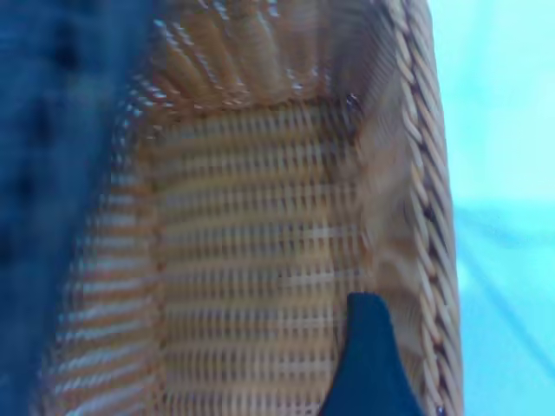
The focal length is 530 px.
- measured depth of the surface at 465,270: 28.1 centimetres.
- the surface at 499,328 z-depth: 27.5 centimetres.
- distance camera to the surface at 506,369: 27.2 centimetres.
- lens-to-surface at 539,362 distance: 26.9 centimetres.
